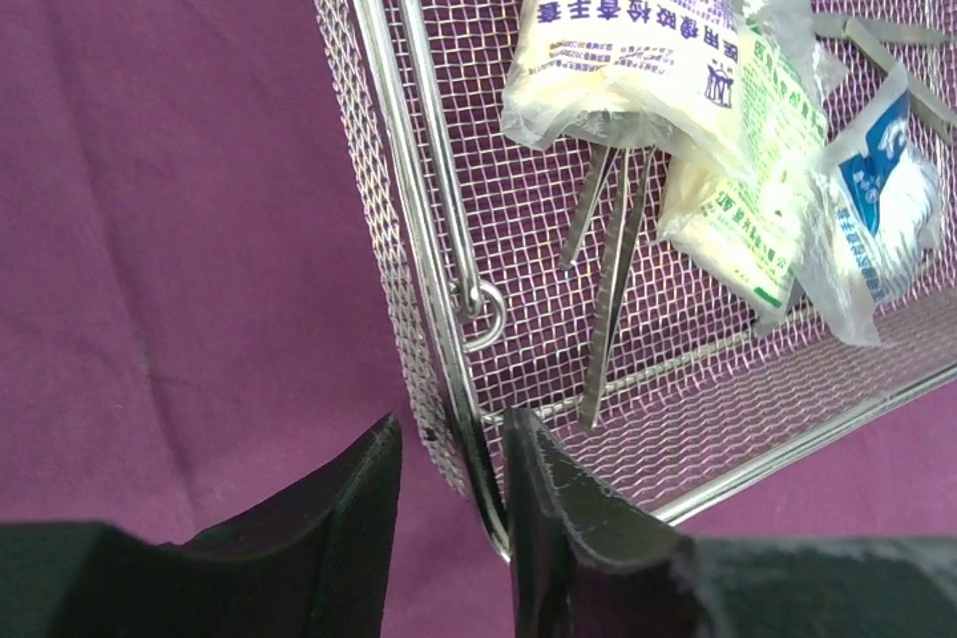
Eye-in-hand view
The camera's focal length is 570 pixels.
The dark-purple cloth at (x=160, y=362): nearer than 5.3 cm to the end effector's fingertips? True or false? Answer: False.
